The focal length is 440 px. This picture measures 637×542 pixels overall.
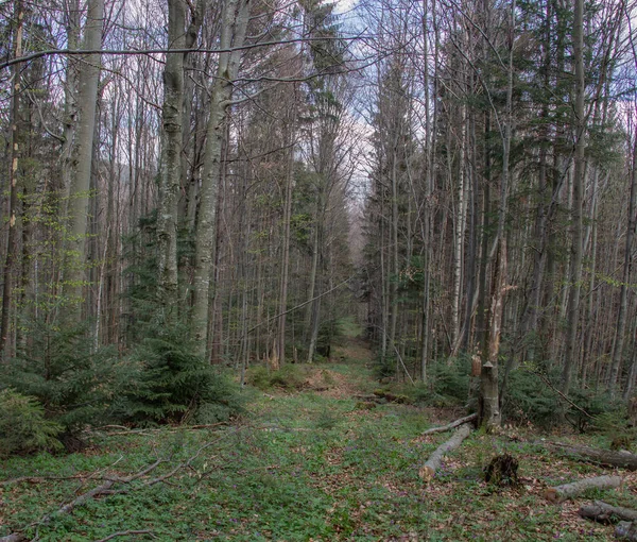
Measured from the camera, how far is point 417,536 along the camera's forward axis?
377 cm

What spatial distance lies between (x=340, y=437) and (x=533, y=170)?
955 cm

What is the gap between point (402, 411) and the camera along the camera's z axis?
10992 mm

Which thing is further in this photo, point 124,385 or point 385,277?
point 385,277

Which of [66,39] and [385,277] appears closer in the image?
[66,39]

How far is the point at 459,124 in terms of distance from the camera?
14.7 metres

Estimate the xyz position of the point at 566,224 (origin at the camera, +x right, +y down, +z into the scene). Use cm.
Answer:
(602, -112, 1068)

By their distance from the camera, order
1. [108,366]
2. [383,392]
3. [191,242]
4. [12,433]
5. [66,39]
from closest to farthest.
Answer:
[12,433], [108,366], [66,39], [191,242], [383,392]

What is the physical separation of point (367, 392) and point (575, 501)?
37.7 ft

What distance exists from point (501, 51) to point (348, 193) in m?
15.3

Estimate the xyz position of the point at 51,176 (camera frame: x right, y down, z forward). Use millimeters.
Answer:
(-9964, -3506, 16406)

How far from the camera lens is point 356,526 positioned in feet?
13.1

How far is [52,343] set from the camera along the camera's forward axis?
17.0ft

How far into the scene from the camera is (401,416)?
10.2 meters

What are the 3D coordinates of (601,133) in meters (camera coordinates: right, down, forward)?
(6.81, -3.31, 10.59)

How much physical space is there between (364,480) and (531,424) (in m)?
5.14

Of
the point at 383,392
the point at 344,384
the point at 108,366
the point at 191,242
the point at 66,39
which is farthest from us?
the point at 344,384

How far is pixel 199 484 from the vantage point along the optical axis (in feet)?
14.6

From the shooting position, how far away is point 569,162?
8008 millimetres

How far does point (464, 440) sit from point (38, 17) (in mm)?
11815

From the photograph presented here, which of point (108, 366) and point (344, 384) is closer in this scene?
point (108, 366)

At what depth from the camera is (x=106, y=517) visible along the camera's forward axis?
361cm

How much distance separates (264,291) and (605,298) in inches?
644
